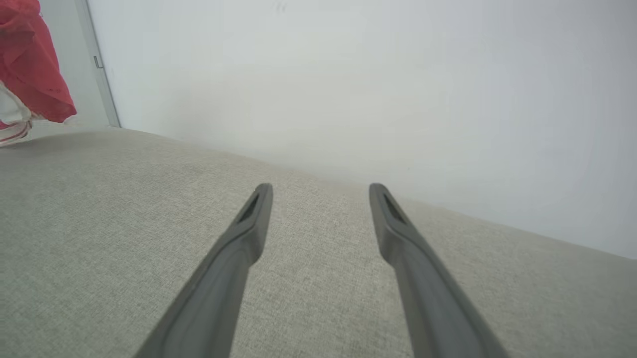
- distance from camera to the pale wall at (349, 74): 483 mm
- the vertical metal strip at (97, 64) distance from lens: 737 mm
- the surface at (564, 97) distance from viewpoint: 369 mm
